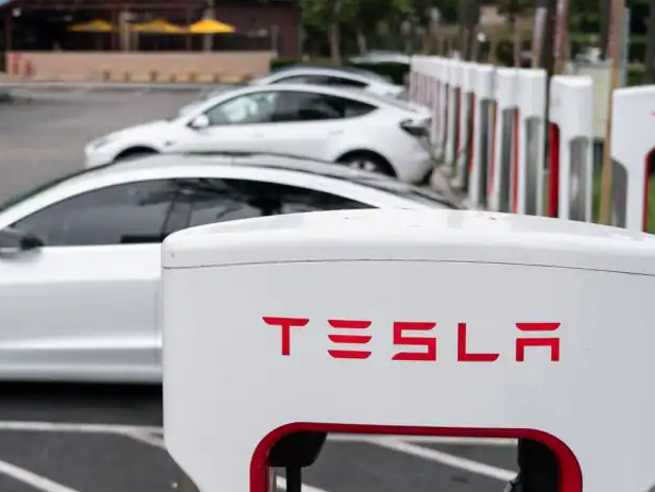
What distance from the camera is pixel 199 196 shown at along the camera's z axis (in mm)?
7823

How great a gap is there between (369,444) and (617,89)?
103 inches

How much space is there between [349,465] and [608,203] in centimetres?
266

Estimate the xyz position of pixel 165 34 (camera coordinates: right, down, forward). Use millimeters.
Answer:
(-7530, -9806, 62938)

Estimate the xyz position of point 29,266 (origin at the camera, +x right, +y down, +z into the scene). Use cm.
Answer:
(-170, 12, 770)

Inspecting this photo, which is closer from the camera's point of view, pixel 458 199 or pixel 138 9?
pixel 458 199

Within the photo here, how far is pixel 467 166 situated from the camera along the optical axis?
1840 centimetres

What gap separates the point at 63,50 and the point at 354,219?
201 ft

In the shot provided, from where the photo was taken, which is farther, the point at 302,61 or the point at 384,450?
the point at 302,61

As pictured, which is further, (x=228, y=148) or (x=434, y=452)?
(x=228, y=148)

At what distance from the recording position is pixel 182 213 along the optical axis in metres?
7.79

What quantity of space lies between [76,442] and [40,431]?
0.98 ft

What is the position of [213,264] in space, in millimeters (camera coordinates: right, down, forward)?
(-206, 33, 2471)

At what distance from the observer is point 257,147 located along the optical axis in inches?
688

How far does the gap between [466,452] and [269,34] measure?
57020 millimetres

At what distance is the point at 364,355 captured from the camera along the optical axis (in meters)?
2.39

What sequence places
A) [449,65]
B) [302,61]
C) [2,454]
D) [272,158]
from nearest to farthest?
[2,454] < [272,158] < [449,65] < [302,61]

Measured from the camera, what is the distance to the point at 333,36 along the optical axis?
150ft

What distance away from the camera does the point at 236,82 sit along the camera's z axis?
56761 millimetres

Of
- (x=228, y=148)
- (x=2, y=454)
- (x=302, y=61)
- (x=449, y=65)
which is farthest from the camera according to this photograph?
(x=302, y=61)

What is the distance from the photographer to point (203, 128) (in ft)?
57.6

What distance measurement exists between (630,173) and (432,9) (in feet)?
128

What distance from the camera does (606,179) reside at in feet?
29.2
